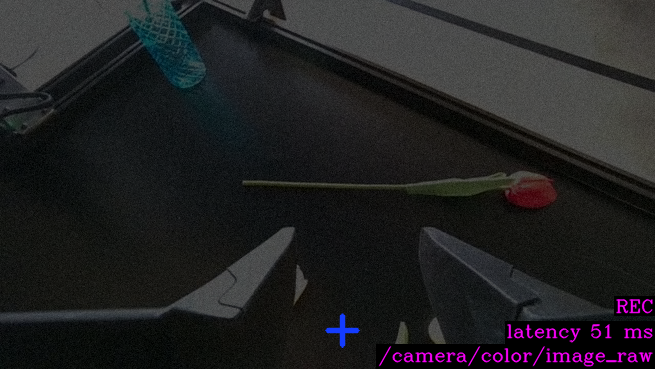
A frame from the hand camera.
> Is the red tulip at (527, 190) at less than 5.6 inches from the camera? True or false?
false
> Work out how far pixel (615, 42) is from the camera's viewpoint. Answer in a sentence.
I'd estimate 63 inches.
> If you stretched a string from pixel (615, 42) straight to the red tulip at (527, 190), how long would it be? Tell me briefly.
~74 inches
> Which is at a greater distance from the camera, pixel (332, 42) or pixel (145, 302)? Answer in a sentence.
Pixel (332, 42) is the more distant one.
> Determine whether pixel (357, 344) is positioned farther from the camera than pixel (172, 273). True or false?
false
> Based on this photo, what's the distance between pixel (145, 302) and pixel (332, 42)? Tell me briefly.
Best guess: 16 inches.
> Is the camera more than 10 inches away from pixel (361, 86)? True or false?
true
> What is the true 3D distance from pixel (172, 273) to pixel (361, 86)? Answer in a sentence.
That's roughly 13 inches.
